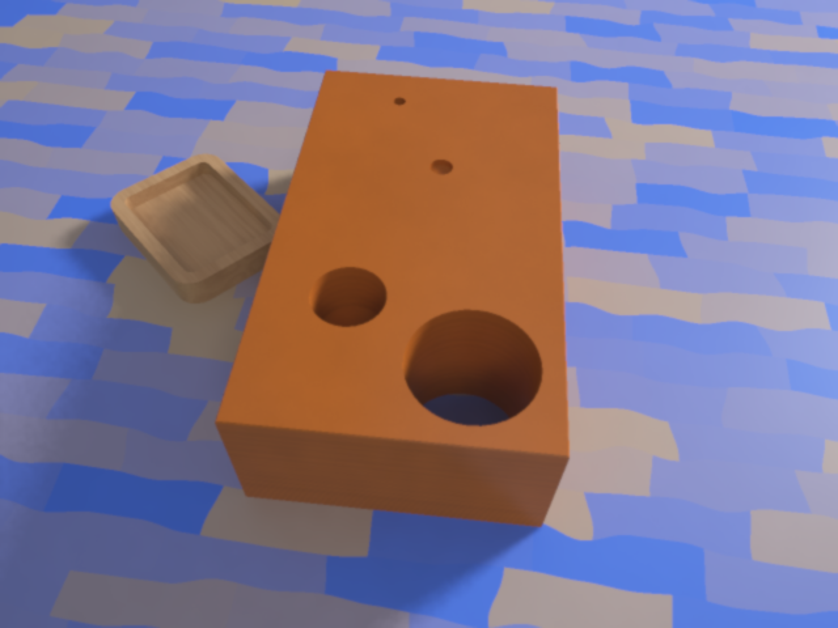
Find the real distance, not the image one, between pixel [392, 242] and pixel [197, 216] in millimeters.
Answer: 133mm
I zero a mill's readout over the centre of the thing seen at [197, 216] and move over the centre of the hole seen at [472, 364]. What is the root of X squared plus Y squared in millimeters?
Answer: 175mm
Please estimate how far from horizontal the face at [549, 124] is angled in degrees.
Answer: 0°
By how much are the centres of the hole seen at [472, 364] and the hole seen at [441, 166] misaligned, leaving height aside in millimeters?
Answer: 104mm
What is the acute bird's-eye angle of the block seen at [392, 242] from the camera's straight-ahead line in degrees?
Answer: 4°
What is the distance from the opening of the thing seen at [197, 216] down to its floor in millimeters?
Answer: 8mm
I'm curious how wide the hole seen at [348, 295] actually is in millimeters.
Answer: 29mm
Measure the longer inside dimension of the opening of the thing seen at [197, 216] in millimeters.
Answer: 66mm
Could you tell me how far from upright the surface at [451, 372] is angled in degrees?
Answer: 0°
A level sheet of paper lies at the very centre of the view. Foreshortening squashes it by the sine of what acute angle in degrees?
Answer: 52°
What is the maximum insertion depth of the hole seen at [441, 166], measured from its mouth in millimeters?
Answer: 3mm
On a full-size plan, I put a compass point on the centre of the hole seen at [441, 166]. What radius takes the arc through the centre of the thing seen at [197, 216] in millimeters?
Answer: 120mm
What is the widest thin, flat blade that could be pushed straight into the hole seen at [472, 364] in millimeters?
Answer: 49mm
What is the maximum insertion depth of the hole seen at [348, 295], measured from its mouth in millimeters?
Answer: 25mm
